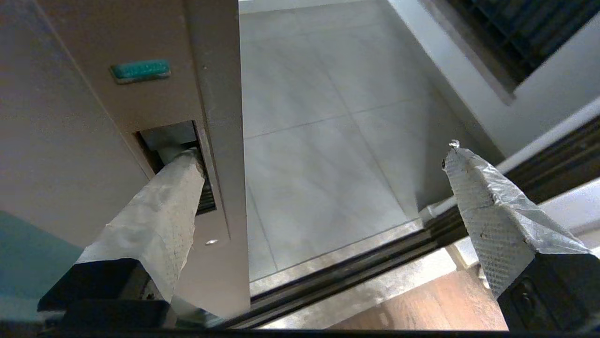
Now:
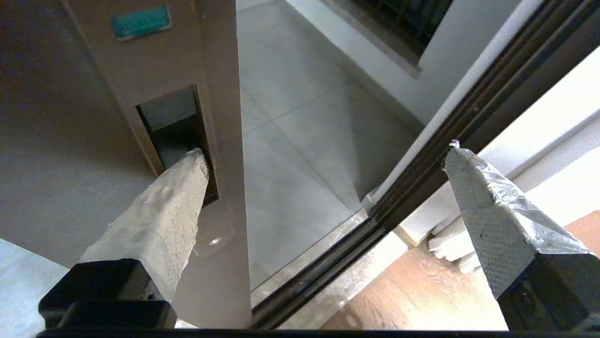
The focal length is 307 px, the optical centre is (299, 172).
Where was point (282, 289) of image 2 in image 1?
[326, 270]
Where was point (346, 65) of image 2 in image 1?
[434, 77]
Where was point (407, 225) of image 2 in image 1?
[463, 246]
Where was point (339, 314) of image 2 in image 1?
[374, 309]
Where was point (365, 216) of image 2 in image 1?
[420, 226]
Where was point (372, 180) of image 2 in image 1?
[436, 195]
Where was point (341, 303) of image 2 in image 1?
[379, 299]
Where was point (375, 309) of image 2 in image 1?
[410, 316]
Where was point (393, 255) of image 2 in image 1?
[440, 271]
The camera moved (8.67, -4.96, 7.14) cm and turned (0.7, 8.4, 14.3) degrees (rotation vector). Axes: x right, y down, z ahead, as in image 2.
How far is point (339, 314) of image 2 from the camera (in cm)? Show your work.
Same point in image 1: (374, 309)
Lens distortion: small
Corrected for the turn = (374, 309) rotated by (-0.7, -8.4, -14.3) degrees = (359, 292)
Shift in y = 292 - 314 = -22 px
Pixels from centre = 292 - 172 = 120 px
Depth = (focal length * move down - pixels from centre * move ahead) / shift = (307 * (-4.96) - 120 * 7.14) / (-22) = (-1522.72 - 856.8) / (-22) = -2379.52 / (-22) = 108.2 cm
